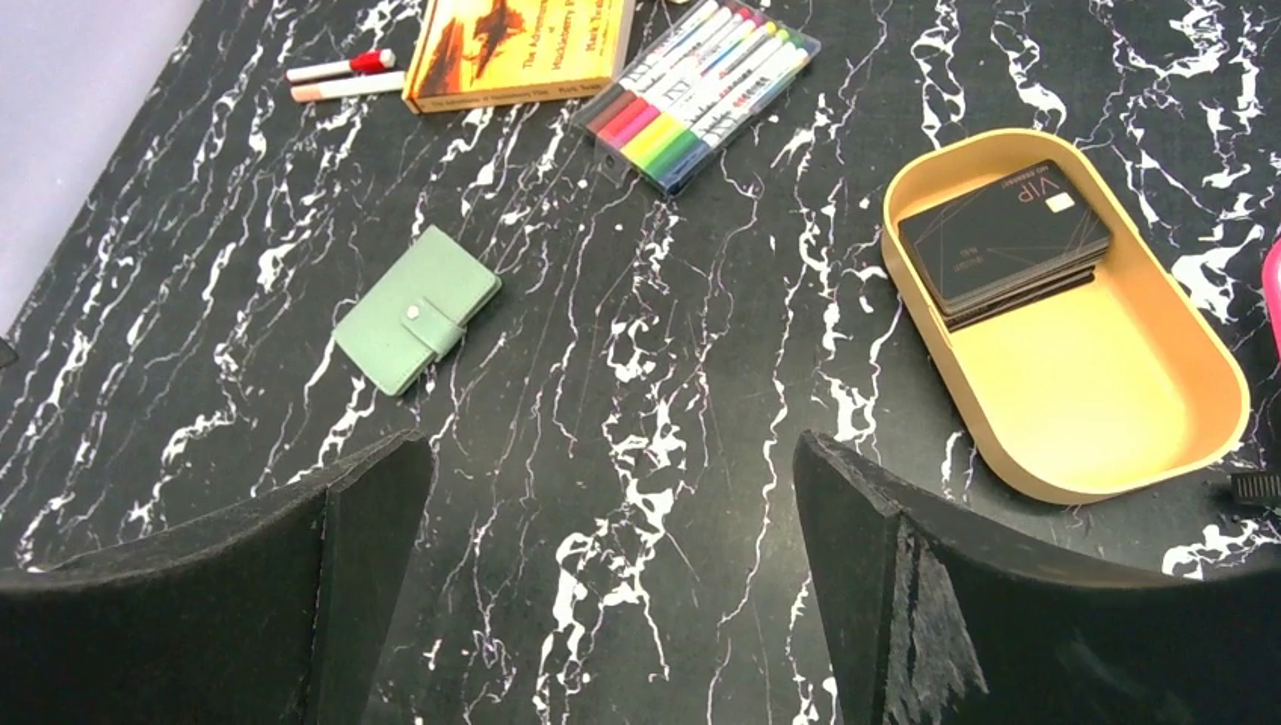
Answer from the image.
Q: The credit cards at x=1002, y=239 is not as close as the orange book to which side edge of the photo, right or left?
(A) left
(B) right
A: A
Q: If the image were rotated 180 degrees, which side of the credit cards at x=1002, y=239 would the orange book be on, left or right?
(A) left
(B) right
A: B
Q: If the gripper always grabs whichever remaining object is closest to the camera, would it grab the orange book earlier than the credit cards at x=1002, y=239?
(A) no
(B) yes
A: A
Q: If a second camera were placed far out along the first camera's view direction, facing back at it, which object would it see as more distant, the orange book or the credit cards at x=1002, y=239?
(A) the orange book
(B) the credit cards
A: B
